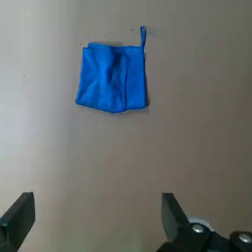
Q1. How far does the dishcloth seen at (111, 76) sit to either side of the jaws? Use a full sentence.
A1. The off-center distance of the dishcloth seen at (111, 76) from the gripper centerline is 0.7 centimetres right.

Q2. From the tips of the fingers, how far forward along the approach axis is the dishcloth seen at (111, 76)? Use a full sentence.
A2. The gripper's remaining advance to be level with the dishcloth seen at (111, 76) is 35.3 centimetres.

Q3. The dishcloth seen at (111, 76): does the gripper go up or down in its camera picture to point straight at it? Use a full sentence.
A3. Seen from the hand camera, aiming at the dishcloth seen at (111, 76) calls for a shift up.

